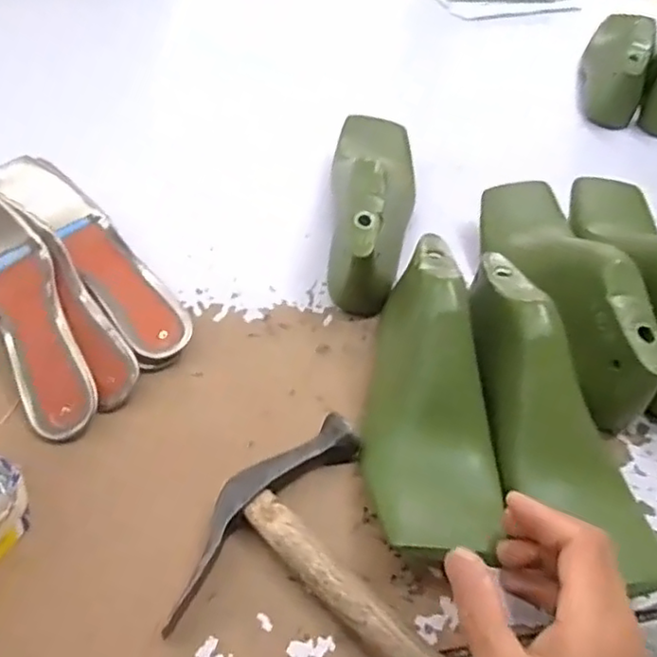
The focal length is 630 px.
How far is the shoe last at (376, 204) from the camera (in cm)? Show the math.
Edge pixels: (376, 117), (368, 316)
Real size ≈ 17.7 cm
Size in pixels = √((376 − 368)² + (316 − 117)²) = 199 px
Distance from the camera = focal length × real size / size in pixels = 630 × 17.7 / 199 = 56.0 cm
